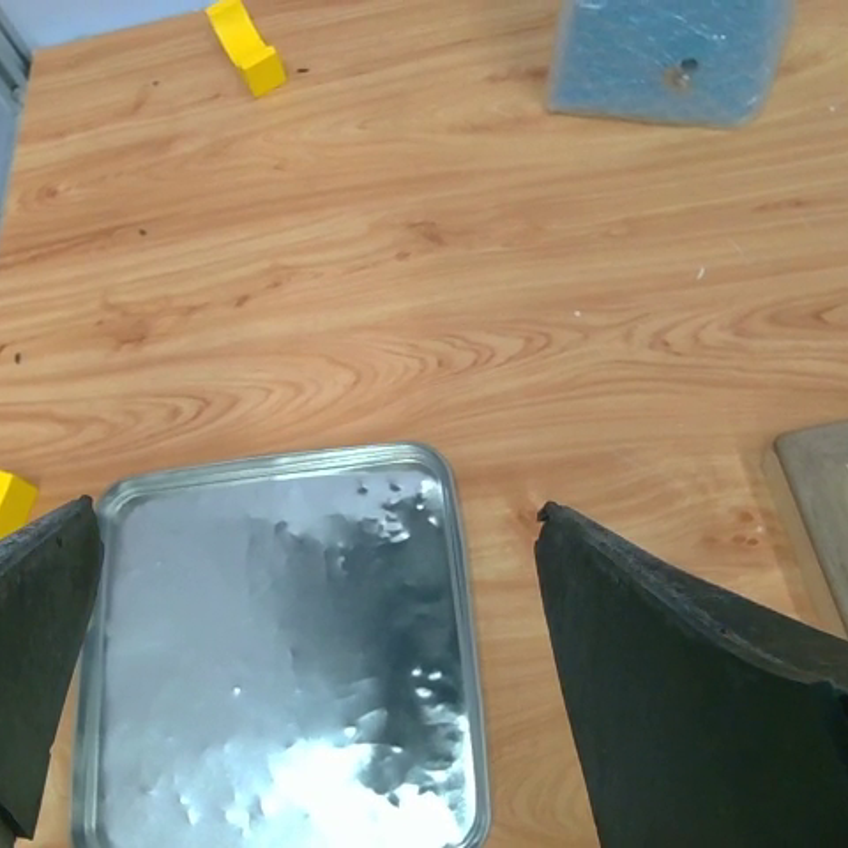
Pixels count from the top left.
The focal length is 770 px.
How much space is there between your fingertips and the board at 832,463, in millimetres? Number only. 265
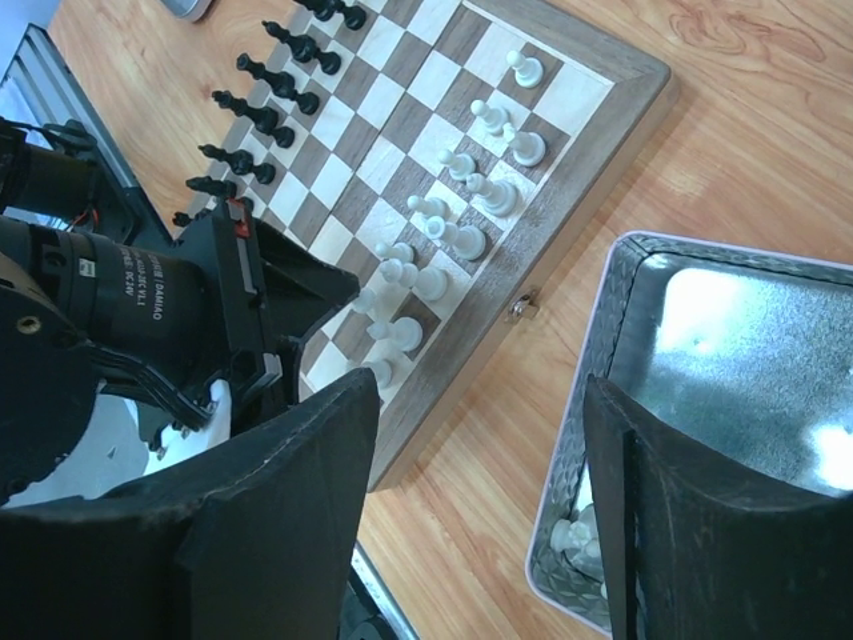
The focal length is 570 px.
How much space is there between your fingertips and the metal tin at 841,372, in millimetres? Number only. 185
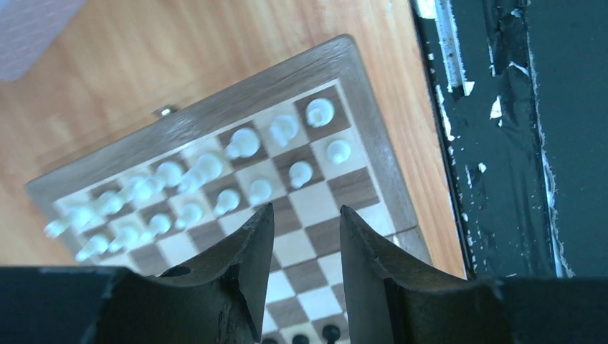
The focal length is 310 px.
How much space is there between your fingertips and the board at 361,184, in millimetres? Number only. 84
